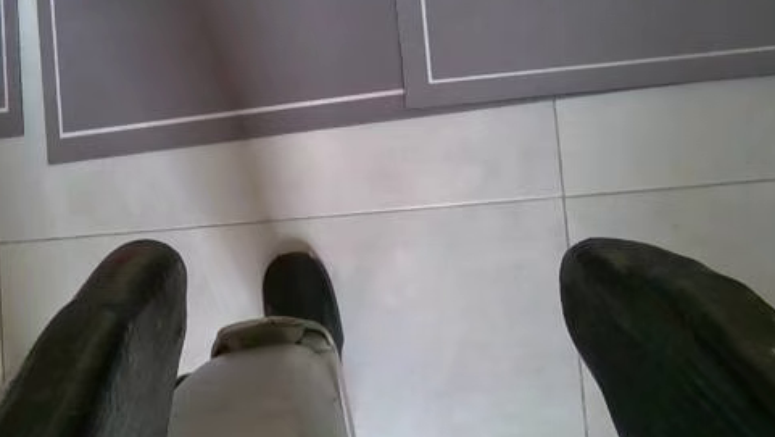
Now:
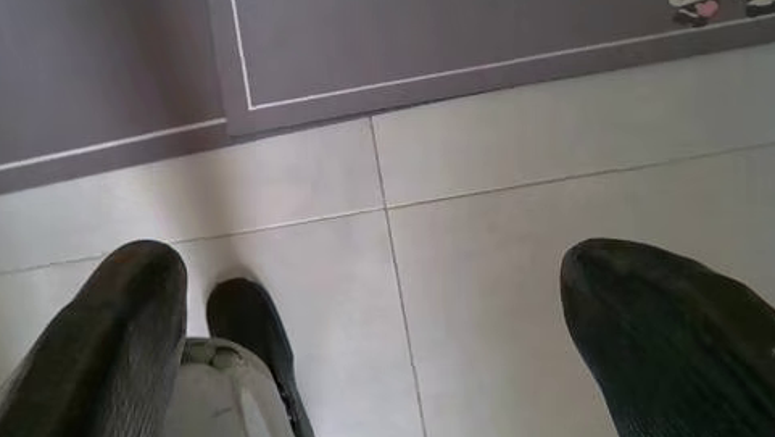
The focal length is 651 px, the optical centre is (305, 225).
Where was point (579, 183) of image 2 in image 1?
[774, 186]
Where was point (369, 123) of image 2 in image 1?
[553, 107]
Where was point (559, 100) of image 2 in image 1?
[762, 98]
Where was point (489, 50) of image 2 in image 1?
[690, 39]
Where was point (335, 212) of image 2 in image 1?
[510, 196]
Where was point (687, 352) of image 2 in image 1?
on the gripper
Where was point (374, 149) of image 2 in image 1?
[556, 133]
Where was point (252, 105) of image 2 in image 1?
[432, 79]
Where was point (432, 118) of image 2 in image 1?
[622, 106]
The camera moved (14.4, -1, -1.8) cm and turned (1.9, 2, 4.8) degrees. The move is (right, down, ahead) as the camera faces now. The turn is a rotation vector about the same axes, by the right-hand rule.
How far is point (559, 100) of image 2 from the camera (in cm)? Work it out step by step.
In image 1: (762, 98)
Lens distortion: small
With the camera's turn undone = (762, 98) rotated by (-1.9, -2, -4.8) degrees = (715, 87)
Shift in x = 715 - 559 = 156 px
Pixels from centre = 715 - 305 = 410 px
Depth = (focal length × move right - pixels from centre × move ahead) / shift = (651 × 14.4 - 410 × (-1.8)) / 156 = (9374.4 - (-738)) / 156 = 10112.4 / 156 = 64.8 cm
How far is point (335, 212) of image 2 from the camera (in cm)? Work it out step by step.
In image 1: (510, 196)
Lens distortion: small
With the camera's turn undone = (510, 196) rotated by (-1.9, -2, -4.8) degrees = (483, 202)
Shift in x = 483 - 335 = 148 px
Pixels from centre = 483 - 305 = 178 px
Depth = (focal length × move right - pixels from centre × move ahead) / shift = (651 × 14.4 - 178 × (-1.8)) / 148 = (9374.4 - (-320.4)) / 148 = 9694.8 / 148 = 65.5 cm
